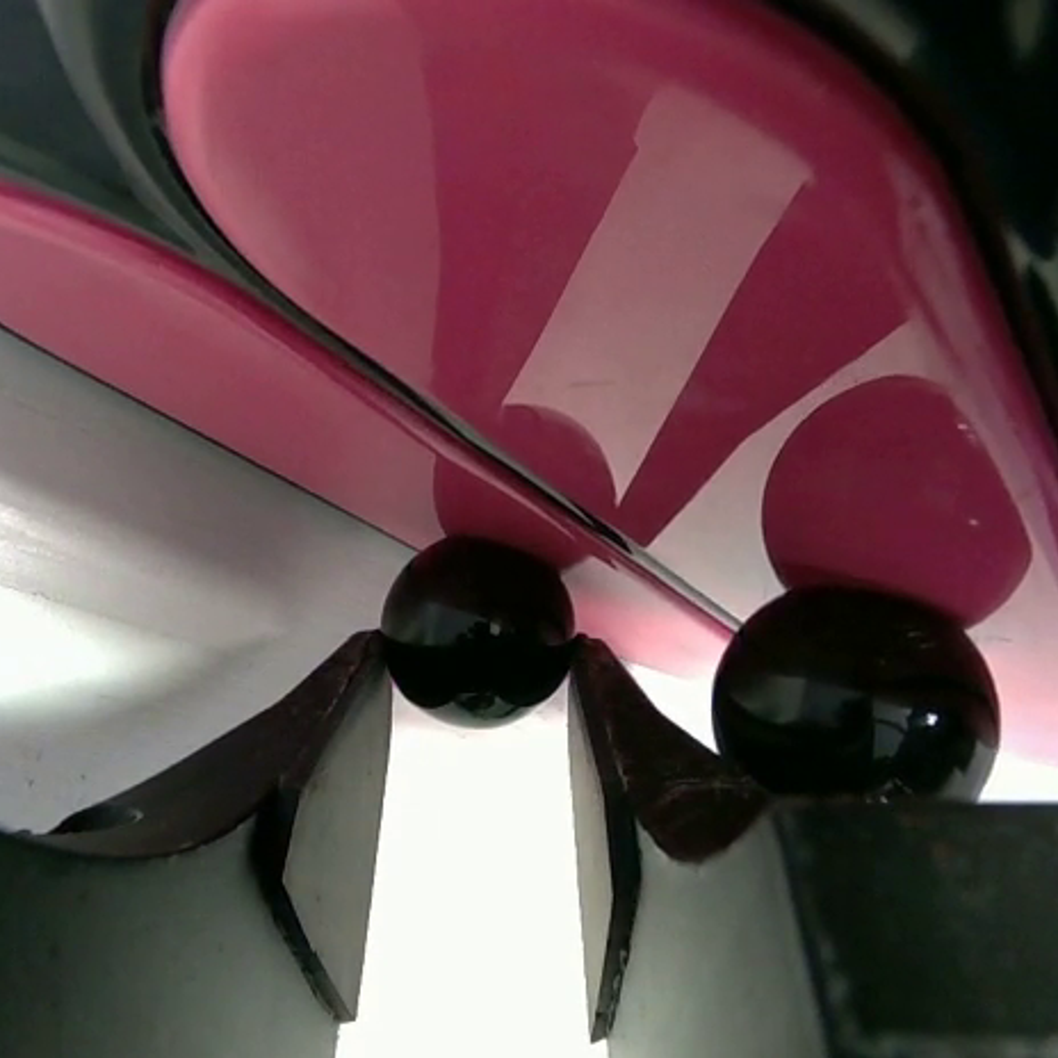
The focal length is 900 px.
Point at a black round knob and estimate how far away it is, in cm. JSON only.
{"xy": [851, 689], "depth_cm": 9.8}
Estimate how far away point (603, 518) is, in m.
0.113
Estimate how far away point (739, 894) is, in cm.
4.3
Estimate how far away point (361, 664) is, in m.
0.126
